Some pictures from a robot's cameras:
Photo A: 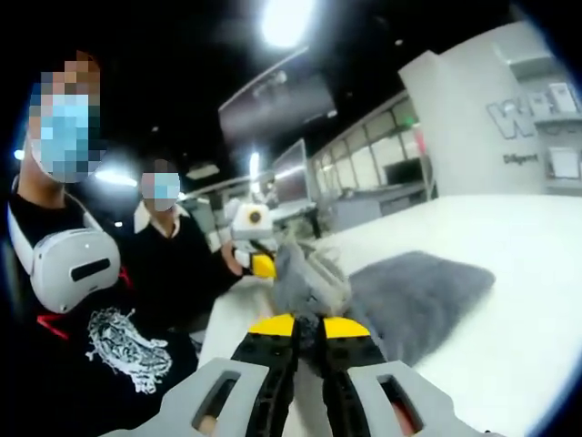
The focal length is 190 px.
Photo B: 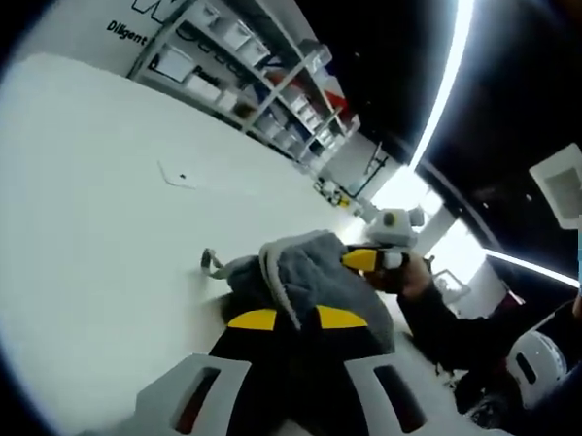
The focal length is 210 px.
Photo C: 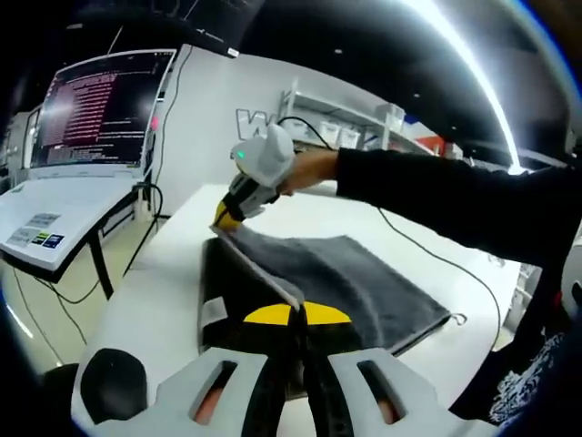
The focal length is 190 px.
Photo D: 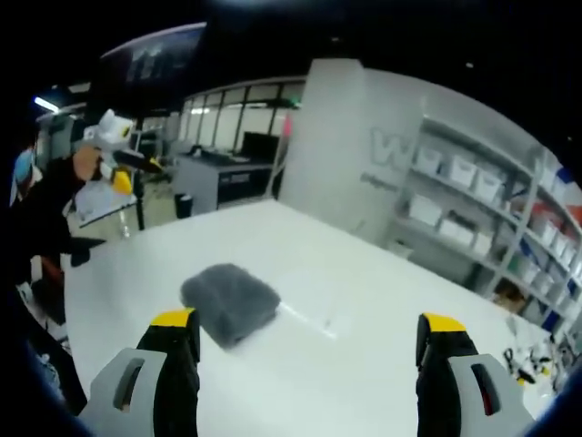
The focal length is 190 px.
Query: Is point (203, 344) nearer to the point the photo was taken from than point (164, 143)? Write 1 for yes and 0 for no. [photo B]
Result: 1
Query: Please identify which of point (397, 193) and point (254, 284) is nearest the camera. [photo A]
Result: point (254, 284)
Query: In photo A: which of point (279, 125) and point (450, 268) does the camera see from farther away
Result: point (279, 125)
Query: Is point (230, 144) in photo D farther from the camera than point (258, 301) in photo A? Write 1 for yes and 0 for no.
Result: 1
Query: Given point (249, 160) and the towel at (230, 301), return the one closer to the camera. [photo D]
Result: towel at (230, 301)
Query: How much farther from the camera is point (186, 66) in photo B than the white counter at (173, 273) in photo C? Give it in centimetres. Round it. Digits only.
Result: 117
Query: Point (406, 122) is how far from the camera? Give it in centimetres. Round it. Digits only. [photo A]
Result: 293
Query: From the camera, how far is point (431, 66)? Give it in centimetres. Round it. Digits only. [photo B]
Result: 159
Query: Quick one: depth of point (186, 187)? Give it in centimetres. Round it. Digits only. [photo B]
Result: 25
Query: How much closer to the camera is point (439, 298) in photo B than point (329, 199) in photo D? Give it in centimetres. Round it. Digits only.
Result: 243
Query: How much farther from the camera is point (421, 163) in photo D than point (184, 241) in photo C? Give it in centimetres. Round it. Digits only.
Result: 131
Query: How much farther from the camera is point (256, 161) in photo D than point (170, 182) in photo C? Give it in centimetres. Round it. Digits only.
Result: 38
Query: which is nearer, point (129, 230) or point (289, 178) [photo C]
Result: point (289, 178)
